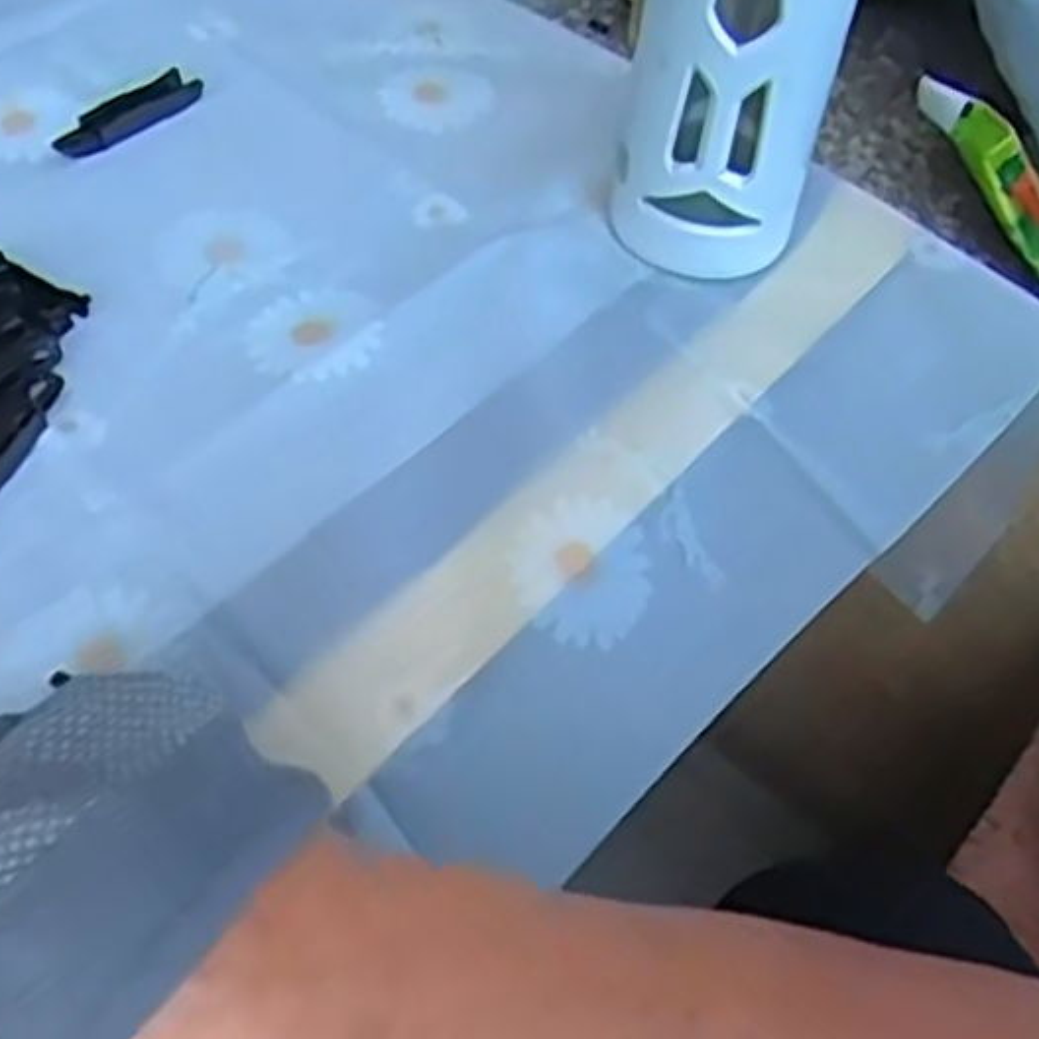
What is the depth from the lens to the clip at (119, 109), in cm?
53.5
